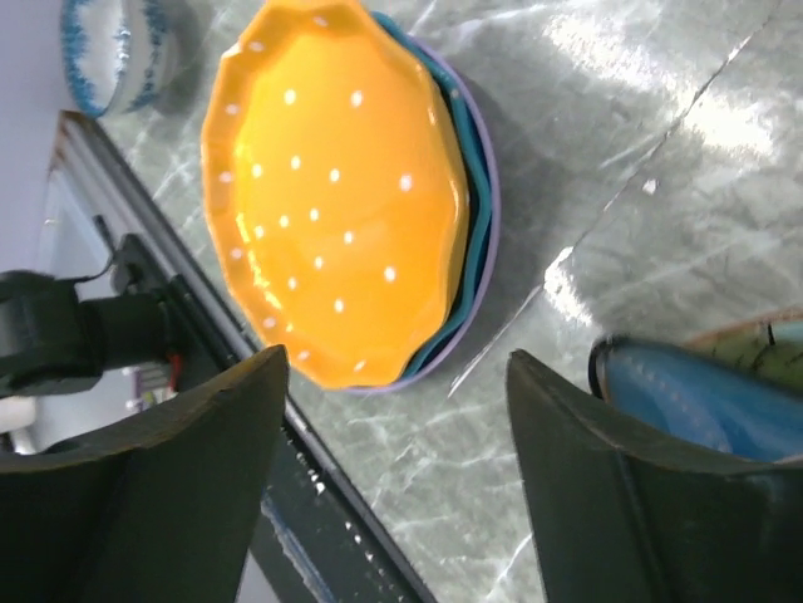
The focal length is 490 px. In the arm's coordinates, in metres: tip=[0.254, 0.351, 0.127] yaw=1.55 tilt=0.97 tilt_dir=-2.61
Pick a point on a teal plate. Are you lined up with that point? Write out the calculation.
Teal plate: pixel (469, 190)
Where the gripper would land if it went straight down: (546, 318)
Gap right in the picture ≈ -0.018 m
Gap up in the picture ≈ 0.059 m
Picture right, in the arm's axes = (cos(yaw), sin(yaw)) = (cos(1.55), sin(1.55)) = (0.021, 1.000)
Picture up, in the arm's axes = (-sin(yaw), cos(yaw)) = (-1.000, 0.021)
Move = gap right × picture right + gap up × picture up = -0.018 × (0.021, 1.000) + 0.059 × (-1.000, 0.021) = (-0.059, -0.017) m
New position = tip + move = (0.254, 0.351) + (-0.059, -0.017) = (0.195, 0.334) m
Length of the move = √((-0.059)² + (-0.017)²) = 0.061 m
Lined up (within 0.02 m)? 0.061 ≥ 0.02, so no
